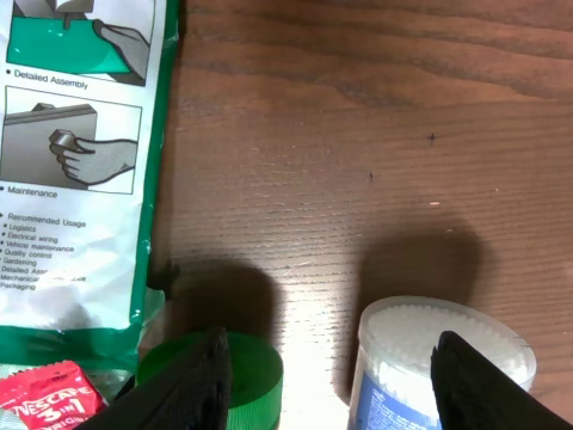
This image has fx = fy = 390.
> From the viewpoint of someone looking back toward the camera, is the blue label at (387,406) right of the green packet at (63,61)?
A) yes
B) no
B
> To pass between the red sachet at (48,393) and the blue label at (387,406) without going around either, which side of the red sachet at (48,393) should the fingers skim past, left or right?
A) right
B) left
A
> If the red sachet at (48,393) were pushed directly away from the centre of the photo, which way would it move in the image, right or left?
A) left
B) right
A
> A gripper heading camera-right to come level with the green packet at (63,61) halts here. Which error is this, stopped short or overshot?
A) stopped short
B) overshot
B
